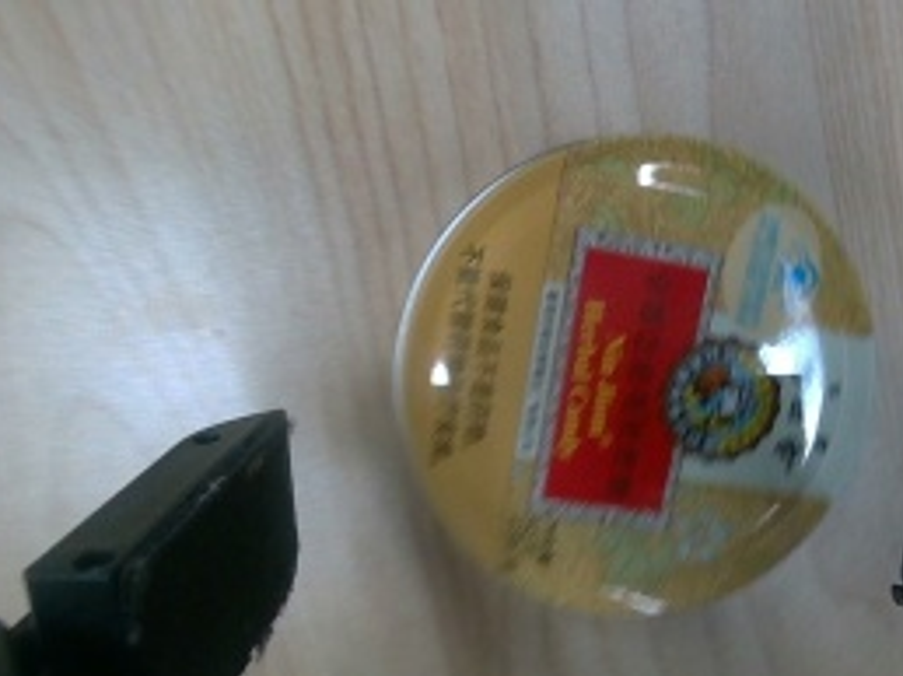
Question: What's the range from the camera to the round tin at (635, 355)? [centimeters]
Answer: 10.8 cm.

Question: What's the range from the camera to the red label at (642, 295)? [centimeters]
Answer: 10.7 cm.

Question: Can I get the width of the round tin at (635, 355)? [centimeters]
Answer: It measures about 6.9 cm.

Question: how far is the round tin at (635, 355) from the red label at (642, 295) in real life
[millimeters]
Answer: Looks like 8 mm.

